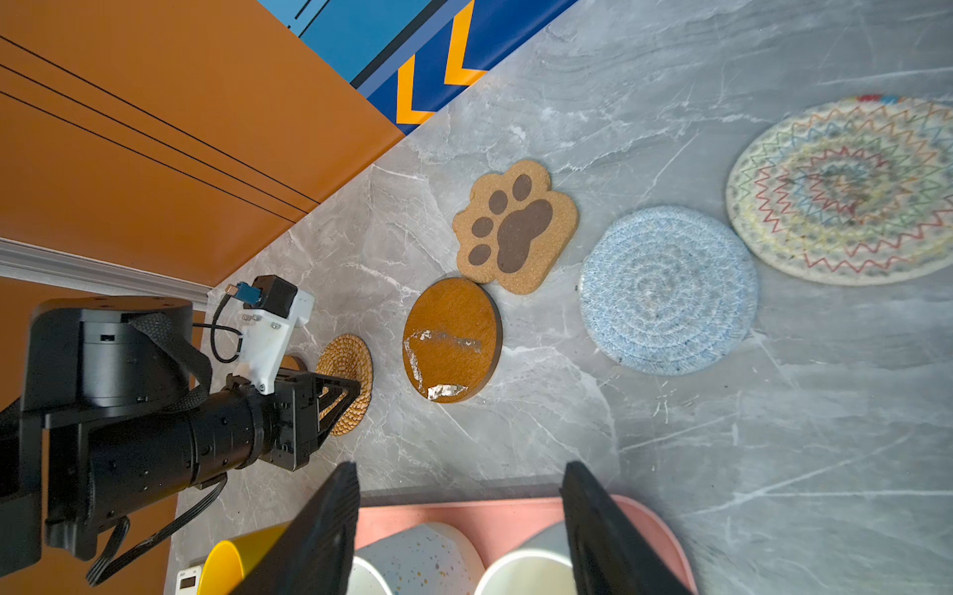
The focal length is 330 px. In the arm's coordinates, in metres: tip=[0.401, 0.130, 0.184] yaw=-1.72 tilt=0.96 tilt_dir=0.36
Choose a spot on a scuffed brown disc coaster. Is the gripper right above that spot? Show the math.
Scuffed brown disc coaster: pixel (454, 327)
Where the gripper would land: (607, 437)
Error right in the picture ≈ -0.120 m
Error up in the picture ≈ 0.086 m
Picture right, in the arm's axes = (cos(yaw), sin(yaw)) = (cos(-1.72), sin(-1.72)) = (-0.149, -0.989)
Picture up, in the arm's axes = (-sin(yaw), cos(yaw)) = (0.989, -0.149)
Move = error right × picture right + error up × picture up = -0.120 × (-0.149, -0.989) + 0.086 × (0.989, -0.149) = (0.103, 0.106) m
Goal = tip + move = (0.401, 0.130) + (0.103, 0.106) = (0.504, 0.236) m
Length of the move = √(0.103² + 0.106²) = 0.148 m
Lined up (within 0.02 m)? 0.148 ≥ 0.02, so no
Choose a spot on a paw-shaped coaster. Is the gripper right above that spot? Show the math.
Paw-shaped coaster: pixel (514, 228)
Where the gripper would land: (607, 437)
Error right in the picture ≈ -0.056 m
Error up in the picture ≈ 0.164 m
Picture right, in the arm's axes = (cos(yaw), sin(yaw)) = (cos(-1.72), sin(-1.72)) = (-0.149, -0.989)
Picture up, in the arm's axes = (-sin(yaw), cos(yaw)) = (0.989, -0.149)
Move = error right × picture right + error up × picture up = -0.056 × (-0.149, -0.989) + 0.164 × (0.989, -0.149) = (0.171, 0.031) m
Goal = tip + move = (0.401, 0.130) + (0.171, 0.031) = (0.572, 0.161) m
Length of the move = √(0.171² + 0.031²) = 0.174 m
Lined up (within 0.02 m)? 0.174 ≥ 0.02, so no
